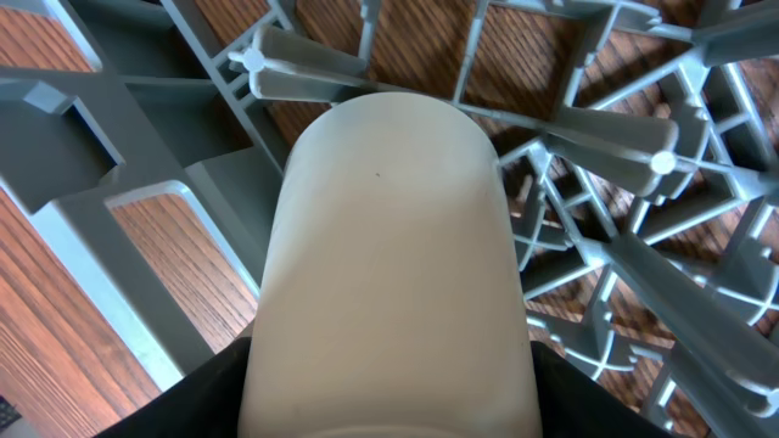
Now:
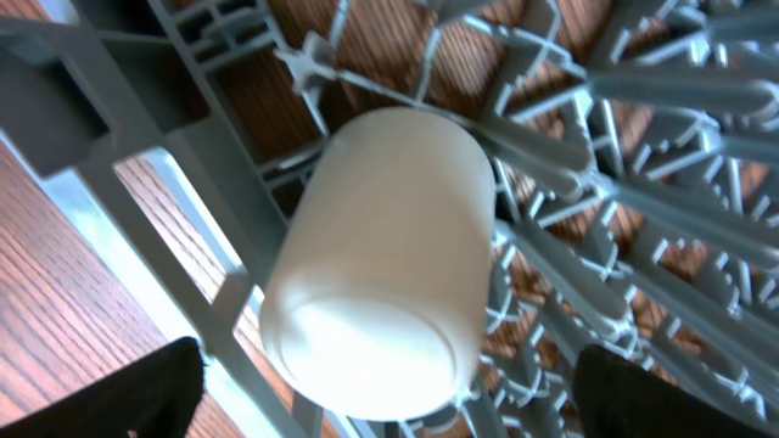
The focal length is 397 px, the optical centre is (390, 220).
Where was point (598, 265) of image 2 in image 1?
[750, 298]
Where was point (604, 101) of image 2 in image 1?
[728, 67]
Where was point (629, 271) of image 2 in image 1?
out of view
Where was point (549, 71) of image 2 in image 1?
[635, 42]
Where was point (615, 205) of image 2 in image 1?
[768, 208]
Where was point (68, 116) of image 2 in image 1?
[76, 155]
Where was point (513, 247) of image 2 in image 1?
[612, 273]
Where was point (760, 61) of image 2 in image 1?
out of view
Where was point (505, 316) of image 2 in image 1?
[609, 367]
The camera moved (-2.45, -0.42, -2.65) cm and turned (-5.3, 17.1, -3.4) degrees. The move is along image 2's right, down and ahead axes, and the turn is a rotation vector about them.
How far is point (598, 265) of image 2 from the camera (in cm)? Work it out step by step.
Same point in image 1: (750, 298)
Lens distortion: small
Corrected for the turn = (750, 298) rotated by (5.3, -17.1, 3.4) degrees = (570, 264)
Shift in x = 570 - 598 = -28 px
Pixels from centre = 570 - 390 = 180 px
Depth = (focal length * move right - pixels from centre * move ahead) / shift = (397 * (-2.45) - 180 * (-2.65)) / (-28) = (-972.65 - (-477)) / (-28) = -495.65 / (-28) = 17.7 cm
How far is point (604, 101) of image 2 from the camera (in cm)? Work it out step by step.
Same point in image 1: (728, 67)
Lens distortion: small
Corrected for the turn = (728, 67) rotated by (5.3, -17.1, 3.4) degrees = (576, 69)
Shift in y = 69 - 101 = -32 px
Pixels from centre = 69 - 220 = -151 px
Depth = (focal length * move down - pixels from centre * move ahead) / shift = (397 * (-0.42) - (-151) * (-2.65)) / (-32) = (-166.74 - 400.15) / (-32) = -566.89 / (-32) = 17.7 cm
